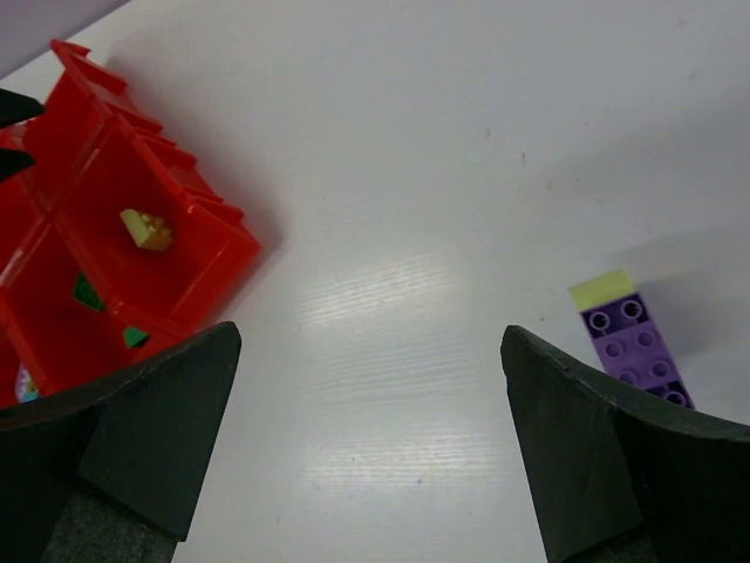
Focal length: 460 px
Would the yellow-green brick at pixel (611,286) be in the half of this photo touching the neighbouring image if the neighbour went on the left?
No

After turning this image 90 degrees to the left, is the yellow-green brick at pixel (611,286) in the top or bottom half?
Top

